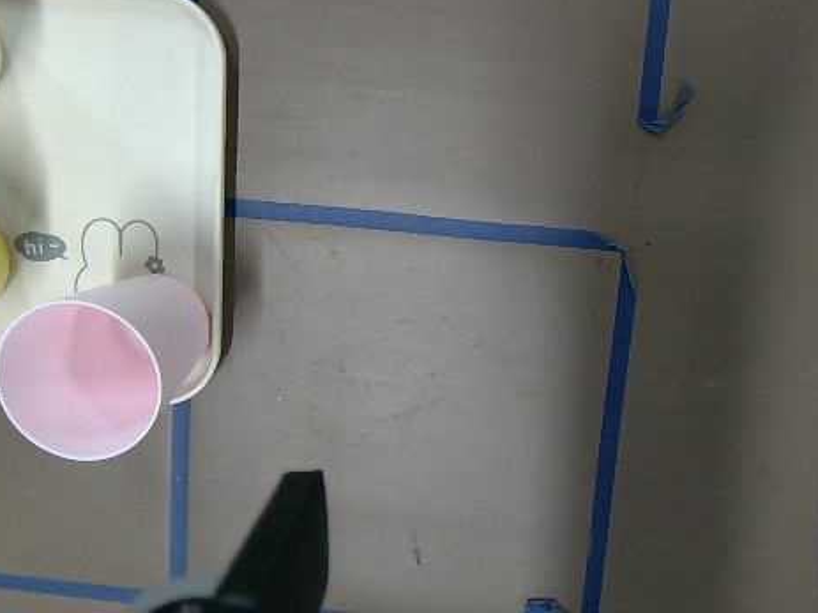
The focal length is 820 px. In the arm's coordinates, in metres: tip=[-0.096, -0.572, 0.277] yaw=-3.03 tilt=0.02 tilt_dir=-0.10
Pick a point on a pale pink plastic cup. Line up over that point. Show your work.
Pale pink plastic cup: at (89, 366)
Spot straight below the gripper: (558, 243)
Gap right in the picture ≈ -0.244 m
Gap up in the picture ≈ -0.055 m
Picture right, in the arm's axes = (cos(yaw), sin(yaw)) = (cos(-3.03), sin(-3.03)) = (-0.994, -0.111)
Picture up, in the arm's axes = (-sin(yaw), cos(yaw)) = (0.111, -0.994)
Move = gap right * picture right + gap up * picture up = -0.244 * (-0.994, -0.111) + (-0.055) * (0.111, -0.994) = (0.236, 0.082) m
Goal = tip + move = (-0.096, -0.572) + (0.236, 0.082) = (0.140, -0.490) m
Length of the move = sqrt(0.236^2 + 0.082^2) = 0.250 m
Already lined up (within 0.02 m)? 0.250 >= 0.02, so no
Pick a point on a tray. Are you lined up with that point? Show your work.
Tray: at (89, 154)
Spot straight below the gripper: (558, 243)
Gap right in the picture ≈ -0.249 m
Gap up in the picture ≈ 0.053 m
Picture right, in the arm's axes = (cos(yaw), sin(yaw)) = (cos(-3.03), sin(-3.03)) = (-0.994, -0.111)
Picture up, in the arm's axes = (-sin(yaw), cos(yaw)) = (0.111, -0.994)
Move = gap right * picture right + gap up * picture up = -0.249 * (-0.994, -0.111) + 0.053 * (0.111, -0.994) = (0.253, -0.025) m
Goal = tip + move = (-0.096, -0.572) + (0.253, -0.025) = (0.157, -0.597) m
Length of the move = sqrt(0.253^2 + (-0.025)^2) = 0.254 m
Lined up (within 0.02 m)? 0.254 >= 0.02, so no
